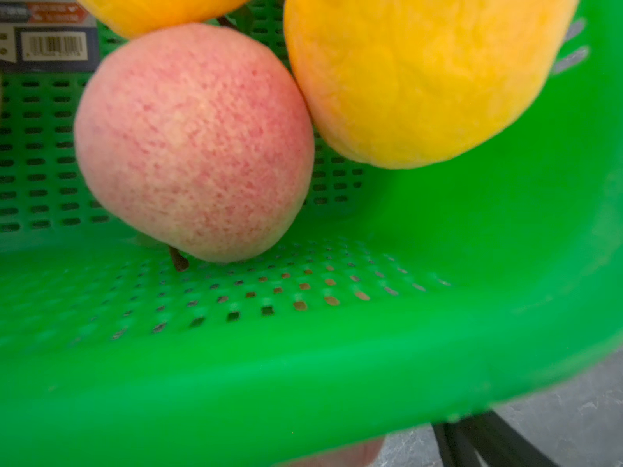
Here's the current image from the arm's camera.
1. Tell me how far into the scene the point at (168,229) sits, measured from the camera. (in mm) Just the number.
67
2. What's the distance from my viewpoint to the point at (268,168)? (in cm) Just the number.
6.8
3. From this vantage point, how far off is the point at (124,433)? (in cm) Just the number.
3.1
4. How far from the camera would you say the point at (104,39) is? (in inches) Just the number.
4.4
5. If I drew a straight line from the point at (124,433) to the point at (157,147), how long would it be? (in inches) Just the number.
2.0
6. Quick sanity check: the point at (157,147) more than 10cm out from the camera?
no
